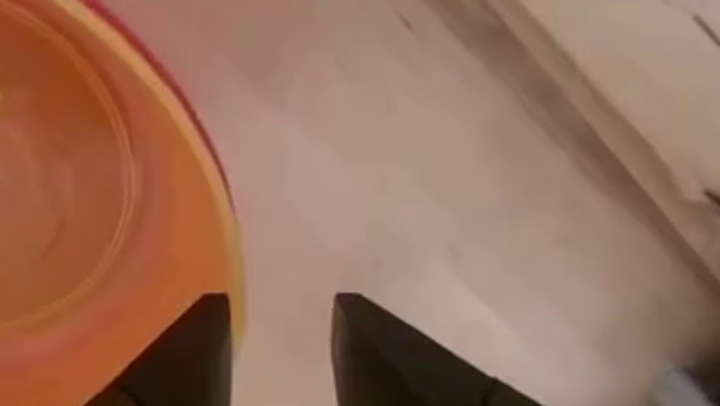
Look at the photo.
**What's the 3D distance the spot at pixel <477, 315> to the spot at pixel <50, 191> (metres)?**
0.12 m

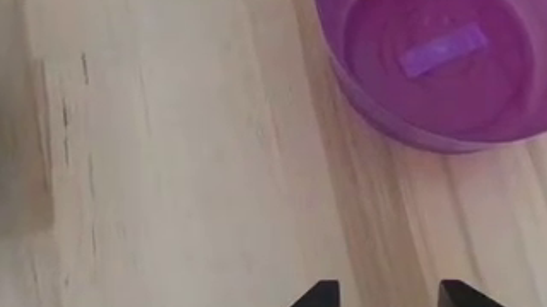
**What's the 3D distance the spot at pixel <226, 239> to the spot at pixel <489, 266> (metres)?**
0.11 m

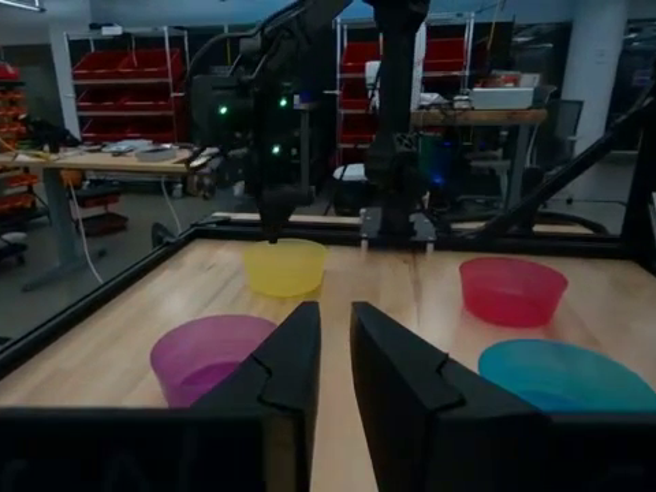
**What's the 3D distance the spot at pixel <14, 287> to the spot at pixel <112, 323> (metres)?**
2.71 m

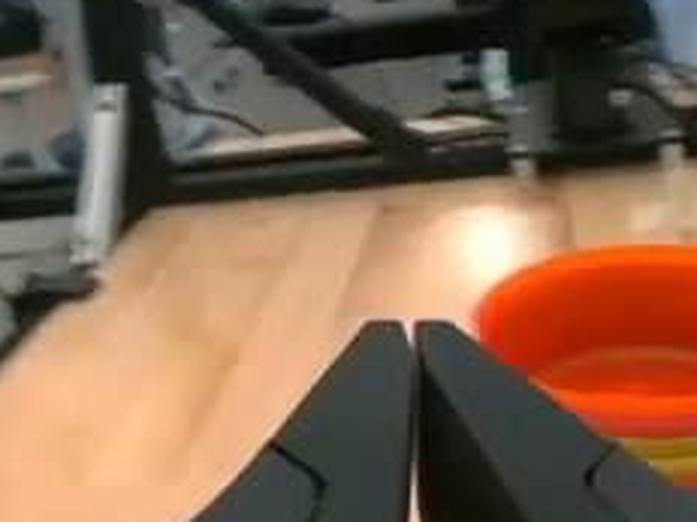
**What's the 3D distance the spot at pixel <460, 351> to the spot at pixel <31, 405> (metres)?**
0.46 m

